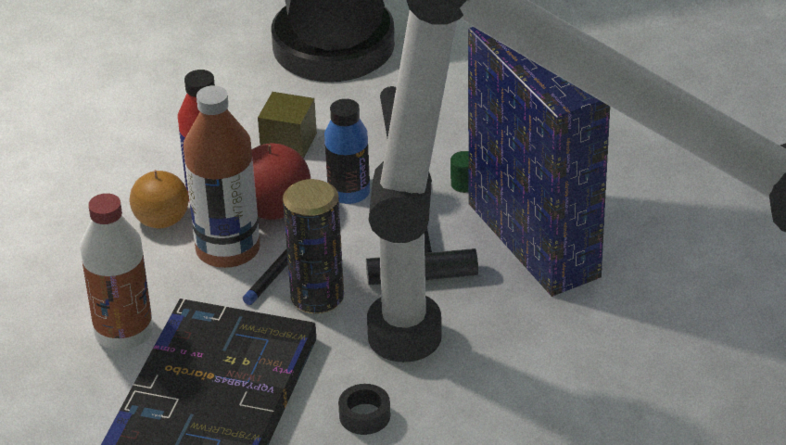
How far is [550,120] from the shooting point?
74.62 inches

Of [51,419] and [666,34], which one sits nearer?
[51,419]

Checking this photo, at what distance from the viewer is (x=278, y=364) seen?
1929 mm

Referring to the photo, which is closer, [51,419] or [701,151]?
[701,151]

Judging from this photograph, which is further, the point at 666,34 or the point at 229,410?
the point at 666,34

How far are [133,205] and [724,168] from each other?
68.0 centimetres

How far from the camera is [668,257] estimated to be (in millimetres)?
2064

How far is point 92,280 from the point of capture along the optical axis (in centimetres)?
193.2

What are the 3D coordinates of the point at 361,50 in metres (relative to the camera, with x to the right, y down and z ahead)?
(-0.036, -0.193, 2.294)

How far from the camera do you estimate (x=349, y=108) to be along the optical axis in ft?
6.851

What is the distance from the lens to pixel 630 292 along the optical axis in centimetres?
202.6

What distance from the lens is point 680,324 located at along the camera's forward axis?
1.989 m

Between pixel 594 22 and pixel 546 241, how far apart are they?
0.475 m

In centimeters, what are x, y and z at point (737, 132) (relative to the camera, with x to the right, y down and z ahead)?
(28.1, -7.4, 166.9)

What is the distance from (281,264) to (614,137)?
410 mm

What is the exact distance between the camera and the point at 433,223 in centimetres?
211.4

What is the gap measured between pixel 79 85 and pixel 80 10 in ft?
0.499
